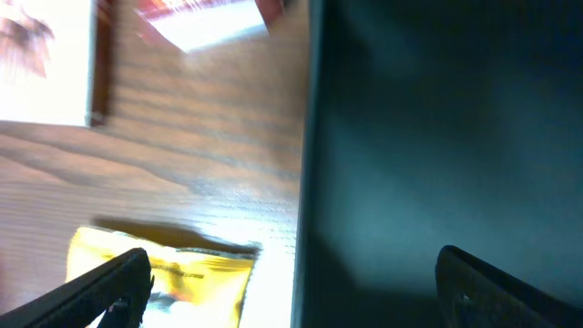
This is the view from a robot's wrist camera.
Estimate the straight-line distance from the gripper tips to the yellow snack bag at (201, 276). Roughly is fine.
Around 92 millimetres
